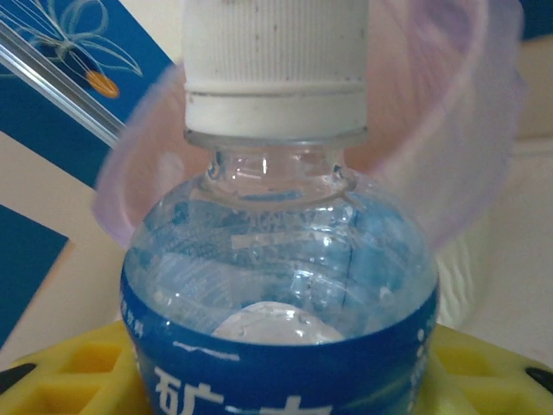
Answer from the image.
Q1. Depth estimate for the spot at pixel [130, 198], please. A rough figure will do. Reply in plain English.
A1. I'd say 24 centimeters.

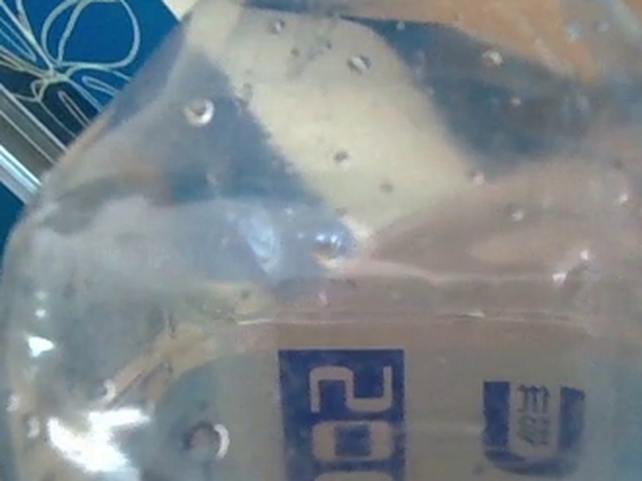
Q2. Depth estimate for the spot at pixel [372, 234], please. A rough figure will do. Reply in plain English.
A2. I'd say 7 centimeters.

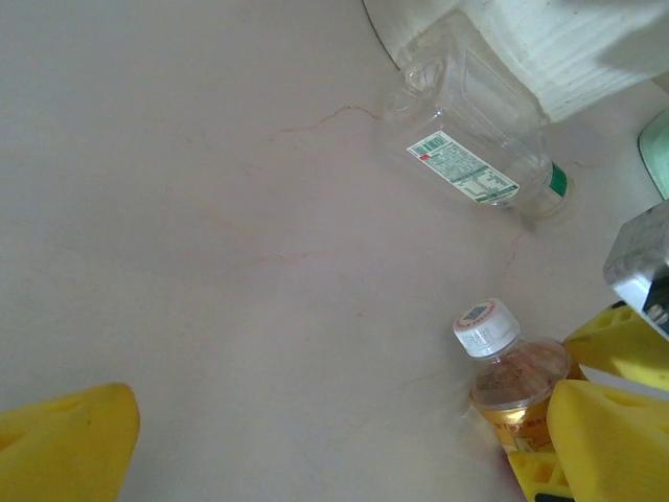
Q3. Depth estimate for the spot at pixel [593, 103], please. A rough figure will do. Reply in plain English.
A3. I'd say 28 centimeters.

